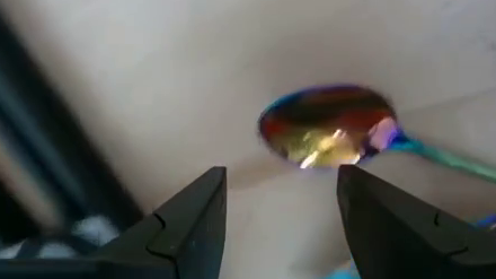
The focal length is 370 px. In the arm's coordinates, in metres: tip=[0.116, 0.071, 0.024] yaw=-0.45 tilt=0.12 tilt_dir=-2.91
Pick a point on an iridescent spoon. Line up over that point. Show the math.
Iridescent spoon: at (328, 125)
Spot straight below the gripper: (279, 150)
Gap right in the image ≈ 0.015 m
Gap up in the image ≈ 0.010 m
Image right, in the arm's axes = (cos(yaw), sin(yaw)) = (cos(-0.45), sin(-0.45)) = (0.900, -0.435)
Image up, in the arm's axes = (-sin(yaw), cos(yaw)) = (0.435, 0.900)
Move = gap right × image right + gap up × image up = 0.015 × (0.900, -0.435) + 0.010 × (0.435, 0.900) = (0.018, 0.002) m
New position = tip + move = (0.116, 0.071) + (0.018, 0.002) = (0.134, 0.073) m
Length of the move = √(0.018² + 0.002²) = 0.018 m
Lined up before the move (within 0.02 m)? 0.018 < 0.02, so yes
